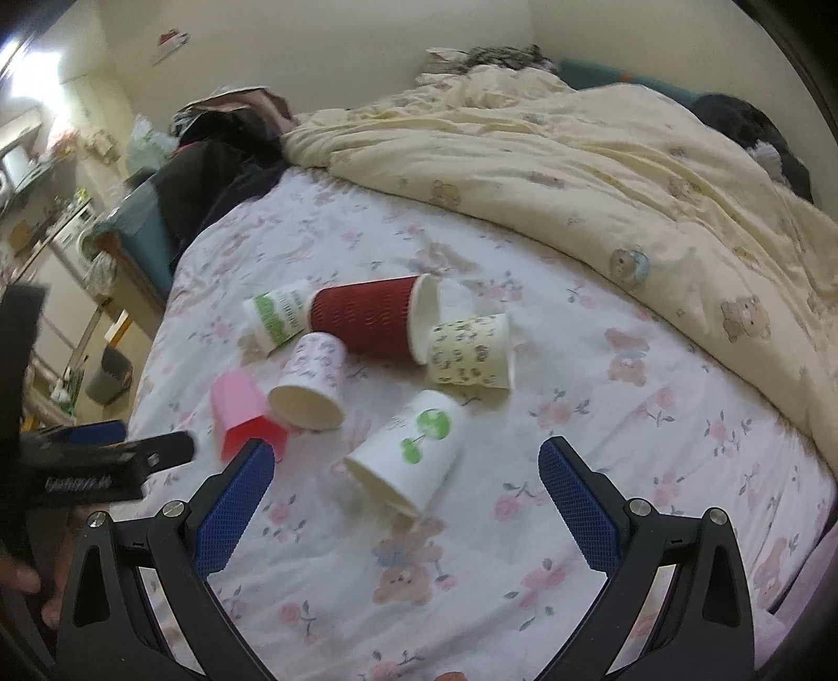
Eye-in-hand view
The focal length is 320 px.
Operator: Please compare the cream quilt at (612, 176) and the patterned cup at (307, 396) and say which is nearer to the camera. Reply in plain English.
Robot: Comparing the cream quilt at (612, 176) and the patterned cup at (307, 396), the smaller distance from the camera belongs to the patterned cup.
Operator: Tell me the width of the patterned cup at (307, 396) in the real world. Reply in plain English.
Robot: For the patterned cup at (307, 396), the width is 0.055 metres.
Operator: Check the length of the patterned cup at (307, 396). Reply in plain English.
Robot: The estimate for the length of the patterned cup at (307, 396) is 0.089 metres.
